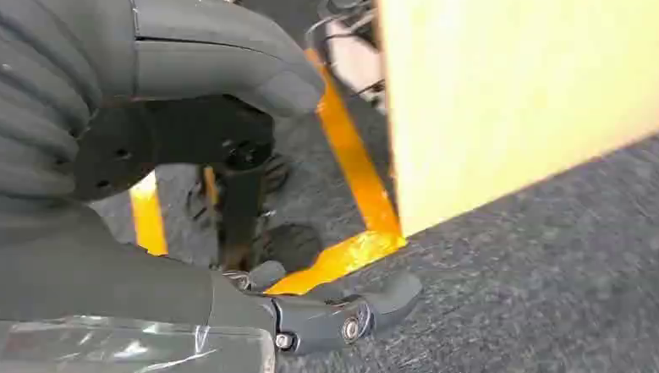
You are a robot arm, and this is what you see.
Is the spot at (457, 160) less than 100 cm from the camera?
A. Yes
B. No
A. Yes
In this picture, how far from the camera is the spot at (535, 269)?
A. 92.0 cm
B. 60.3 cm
B. 60.3 cm
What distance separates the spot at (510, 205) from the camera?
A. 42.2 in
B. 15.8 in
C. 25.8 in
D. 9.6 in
C. 25.8 in
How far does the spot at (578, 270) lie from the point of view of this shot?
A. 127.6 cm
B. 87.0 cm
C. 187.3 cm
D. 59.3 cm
D. 59.3 cm
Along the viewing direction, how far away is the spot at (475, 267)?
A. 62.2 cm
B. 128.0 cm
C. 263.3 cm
A. 62.2 cm
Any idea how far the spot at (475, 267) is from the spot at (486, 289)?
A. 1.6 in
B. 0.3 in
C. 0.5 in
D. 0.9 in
A. 1.6 in
